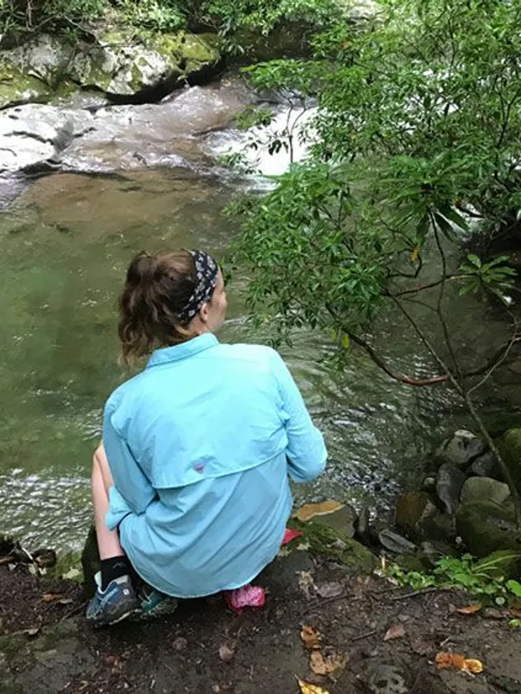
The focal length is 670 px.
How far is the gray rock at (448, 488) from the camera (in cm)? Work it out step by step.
Edges: (457, 466), (444, 510)
Actual size ≈ 34.0 cm
Apparent size = sqrt((457 - 444)^2 + (510 - 466)^2) = 46 px
Distance = focal length * actual size / apparent size = 670 * 34.0 / 46 = 495.2 cm
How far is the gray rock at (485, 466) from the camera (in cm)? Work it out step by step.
Edges: (468, 470), (501, 470)
Actual size ≈ 25.4 cm
Apparent size = 501 - 468 = 33 px
Distance = focal length * actual size / apparent size = 670 * 25.4 / 33 = 515.7 cm
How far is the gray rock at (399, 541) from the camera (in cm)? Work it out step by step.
Edges: (377, 534), (415, 552)
Actual size ≈ 27.6 cm
Apparent size = sqrt((415 - 377)^2 + (552 - 534)^2) = 42 px
Distance = focal length * actual size / apparent size = 670 * 27.6 / 42 = 440.3 cm
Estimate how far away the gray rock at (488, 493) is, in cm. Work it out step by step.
Edges: (460, 492), (511, 495)
Actual size ≈ 36.3 cm
Apparent size = sqrt((511 - 460)^2 + (495 - 492)^2) = 51 px
Distance = focal length * actual size / apparent size = 670 * 36.3 / 51 = 476.9 cm
